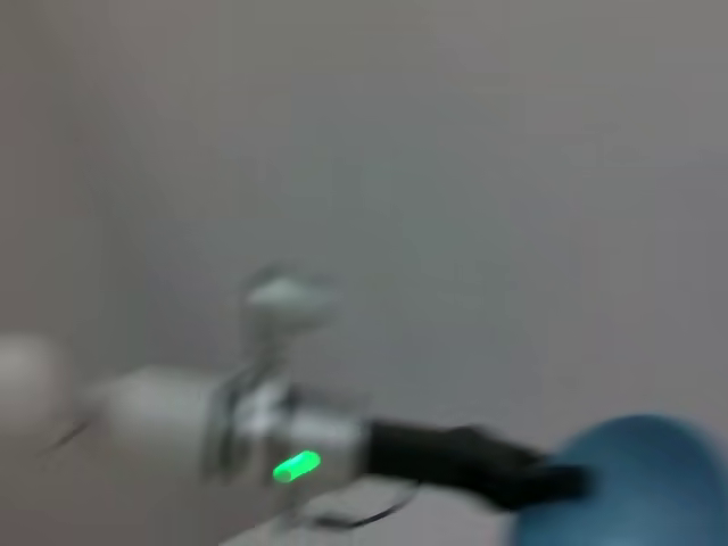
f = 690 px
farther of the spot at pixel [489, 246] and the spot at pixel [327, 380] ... the spot at pixel [327, 380]
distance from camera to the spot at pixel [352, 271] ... 84.0 cm
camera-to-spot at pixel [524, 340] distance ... 67.9 cm
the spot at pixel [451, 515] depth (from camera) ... 76.3 cm
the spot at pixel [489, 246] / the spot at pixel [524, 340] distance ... 9.9 cm
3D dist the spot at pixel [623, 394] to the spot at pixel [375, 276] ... 30.9 cm
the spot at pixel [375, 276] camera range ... 81.0 cm
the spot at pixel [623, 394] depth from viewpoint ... 61.9 cm
